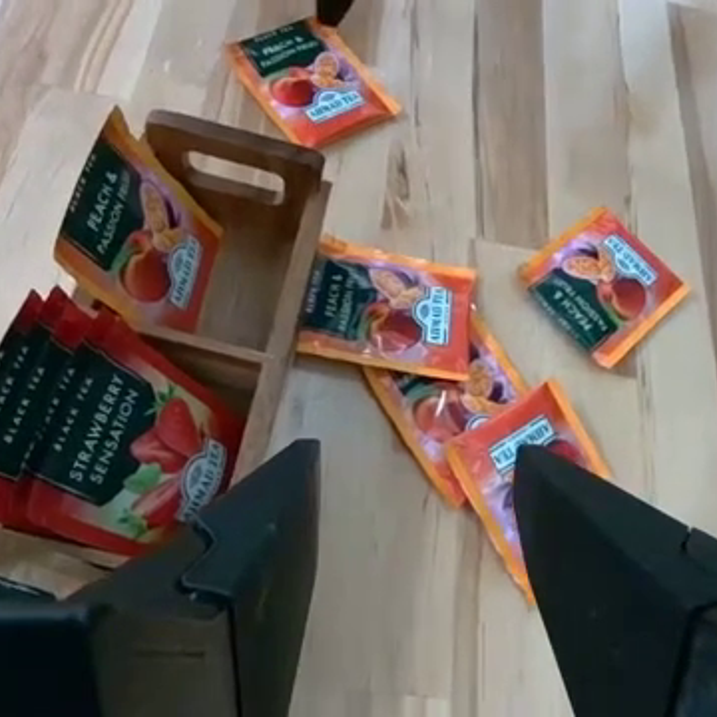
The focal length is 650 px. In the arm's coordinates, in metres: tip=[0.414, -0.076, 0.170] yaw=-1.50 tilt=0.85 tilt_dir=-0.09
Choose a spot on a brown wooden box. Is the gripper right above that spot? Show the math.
Brown wooden box: pixel (253, 275)
Going straight down, the gripper lands at: (324, 605)
Error right in the image ~ -0.038 m
Error up in the image ~ 0.136 m
Image right, in the arm's axes = (cos(yaw), sin(yaw)) = (cos(-1.50), sin(-1.50)) = (0.071, -0.997)
Image up, in the arm's axes = (-sin(yaw), cos(yaw)) = (0.997, 0.071)
Move = error right * image right + error up * image up = -0.038 * (0.071, -0.997) + 0.136 * (0.997, 0.071) = (0.133, 0.048) m
Goal = tip + move = (0.414, -0.076) + (0.133, 0.048) = (0.547, -0.028) m
Distance to move = sqrt(0.133**2 + 0.048**2) = 0.141 m
Lined up (within 0.02 m)? 0.141 >= 0.02, so no
